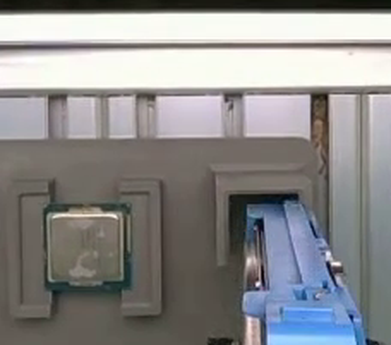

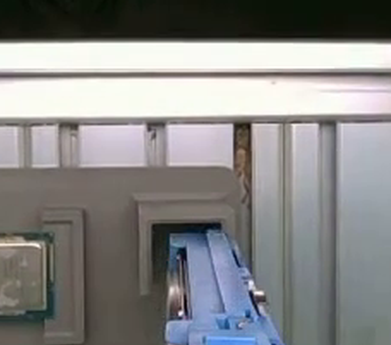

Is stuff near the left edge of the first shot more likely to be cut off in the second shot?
Yes.
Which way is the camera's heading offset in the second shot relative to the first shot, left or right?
Right.
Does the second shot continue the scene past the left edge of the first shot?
No.
